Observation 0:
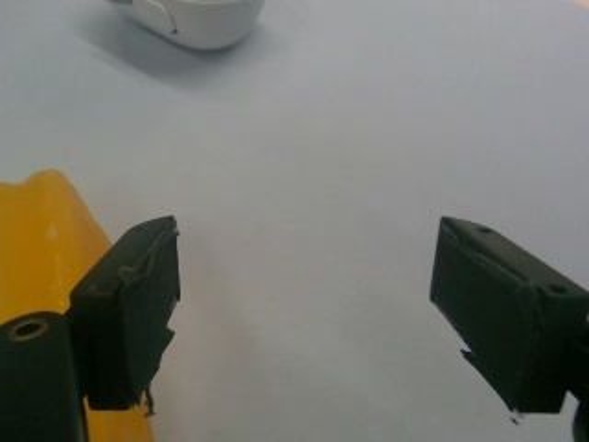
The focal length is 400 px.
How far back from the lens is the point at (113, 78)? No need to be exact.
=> 0.27 m.
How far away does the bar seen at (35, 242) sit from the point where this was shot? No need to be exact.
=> 0.12 m.
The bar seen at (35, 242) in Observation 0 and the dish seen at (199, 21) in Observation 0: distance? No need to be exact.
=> 0.18 m.
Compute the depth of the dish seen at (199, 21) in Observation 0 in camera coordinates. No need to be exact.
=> 0.25 m.
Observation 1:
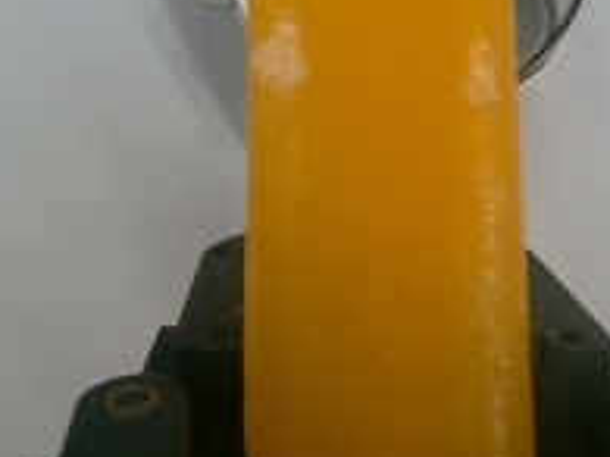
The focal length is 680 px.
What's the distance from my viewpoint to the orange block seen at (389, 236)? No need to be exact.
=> 0.07 m.
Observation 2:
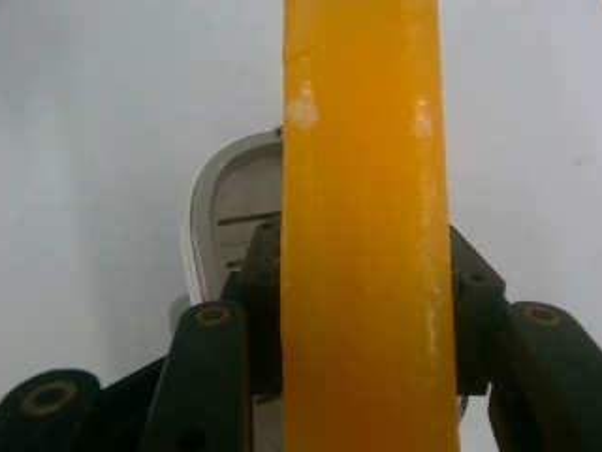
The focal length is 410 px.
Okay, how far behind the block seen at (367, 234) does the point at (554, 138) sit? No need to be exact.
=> 0.14 m.
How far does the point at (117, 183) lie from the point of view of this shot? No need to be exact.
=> 0.20 m.
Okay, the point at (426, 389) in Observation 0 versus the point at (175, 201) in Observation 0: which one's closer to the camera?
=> The point at (426, 389) in Observation 0.
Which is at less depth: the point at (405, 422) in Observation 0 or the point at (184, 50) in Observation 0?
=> The point at (405, 422) in Observation 0.
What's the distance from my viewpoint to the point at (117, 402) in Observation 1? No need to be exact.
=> 0.07 m.
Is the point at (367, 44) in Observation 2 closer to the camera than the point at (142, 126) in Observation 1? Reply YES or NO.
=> YES.
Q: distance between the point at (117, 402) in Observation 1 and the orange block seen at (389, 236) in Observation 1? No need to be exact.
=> 0.03 m.
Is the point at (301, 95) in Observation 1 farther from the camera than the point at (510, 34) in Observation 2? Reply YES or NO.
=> NO.
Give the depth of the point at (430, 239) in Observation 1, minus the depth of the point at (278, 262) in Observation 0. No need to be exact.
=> -0.13 m.
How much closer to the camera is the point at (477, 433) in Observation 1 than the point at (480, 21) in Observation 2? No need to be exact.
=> 0.15 m.
